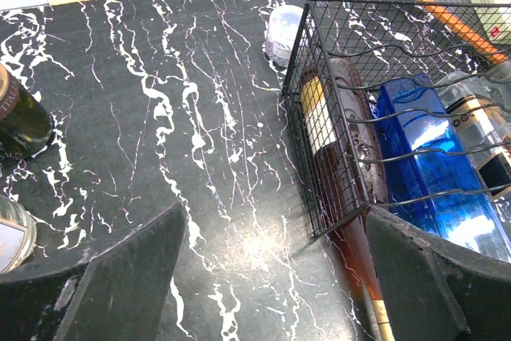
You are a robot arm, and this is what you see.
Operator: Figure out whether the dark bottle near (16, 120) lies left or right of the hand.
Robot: left
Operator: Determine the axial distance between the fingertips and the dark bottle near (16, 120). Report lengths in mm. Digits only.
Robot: 137
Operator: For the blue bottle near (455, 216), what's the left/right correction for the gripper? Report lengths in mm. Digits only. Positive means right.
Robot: 183
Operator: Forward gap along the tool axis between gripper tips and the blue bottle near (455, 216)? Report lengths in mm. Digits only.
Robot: 83
